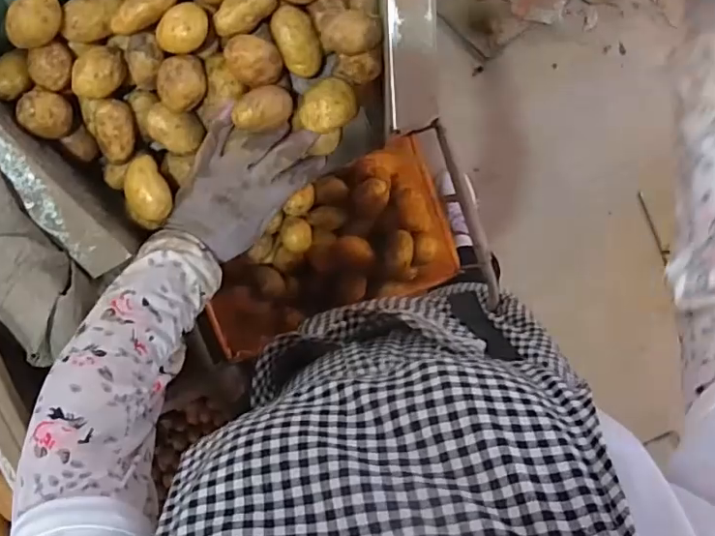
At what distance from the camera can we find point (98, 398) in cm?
36.6

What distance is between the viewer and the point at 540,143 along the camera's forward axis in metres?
1.372

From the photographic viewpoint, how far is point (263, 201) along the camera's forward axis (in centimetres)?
53.8

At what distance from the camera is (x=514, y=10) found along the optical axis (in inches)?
50.58

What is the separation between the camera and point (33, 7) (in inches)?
16.32

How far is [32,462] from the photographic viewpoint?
0.314 meters

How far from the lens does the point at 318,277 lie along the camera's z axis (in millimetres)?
833

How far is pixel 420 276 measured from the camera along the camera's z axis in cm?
81.2

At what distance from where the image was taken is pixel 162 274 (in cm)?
48.0
